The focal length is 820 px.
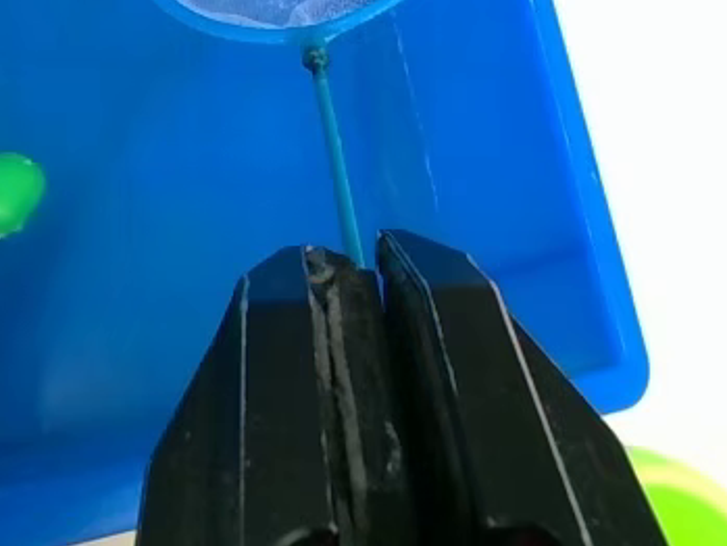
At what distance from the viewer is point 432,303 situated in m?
0.073

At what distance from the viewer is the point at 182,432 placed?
6.4 cm

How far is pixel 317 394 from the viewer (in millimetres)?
65

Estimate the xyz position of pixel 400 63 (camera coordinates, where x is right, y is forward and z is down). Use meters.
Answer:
(0.011, 0.249, -0.064)

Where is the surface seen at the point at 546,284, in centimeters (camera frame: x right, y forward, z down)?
(4.6, 21.5, 0.3)

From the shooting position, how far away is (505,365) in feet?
0.226

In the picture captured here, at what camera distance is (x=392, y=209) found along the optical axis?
0.796 ft

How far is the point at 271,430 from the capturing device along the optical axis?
62mm

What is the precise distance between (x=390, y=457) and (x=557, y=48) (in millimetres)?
175

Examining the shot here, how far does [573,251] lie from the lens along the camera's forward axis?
0.207m

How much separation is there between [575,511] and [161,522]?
29 mm

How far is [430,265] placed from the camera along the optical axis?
0.080m

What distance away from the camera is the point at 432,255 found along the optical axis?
0.270ft

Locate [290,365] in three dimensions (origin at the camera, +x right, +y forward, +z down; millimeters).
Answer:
(-6, 67, 7)
